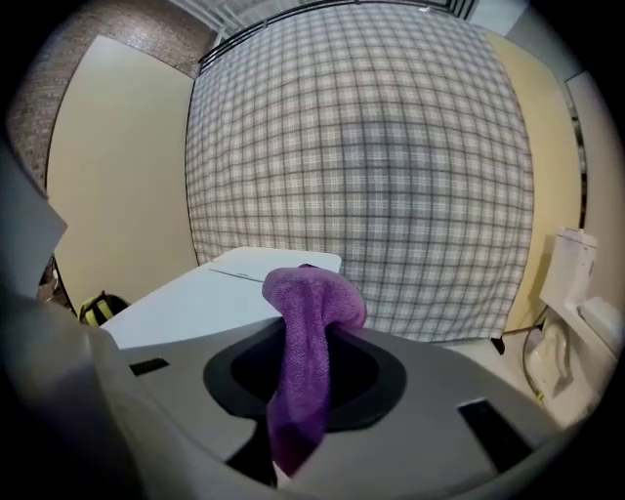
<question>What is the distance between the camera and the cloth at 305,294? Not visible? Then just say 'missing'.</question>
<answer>99 millimetres</answer>
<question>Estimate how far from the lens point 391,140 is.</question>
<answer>396 millimetres</answer>
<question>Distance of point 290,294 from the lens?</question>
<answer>99 millimetres</answer>
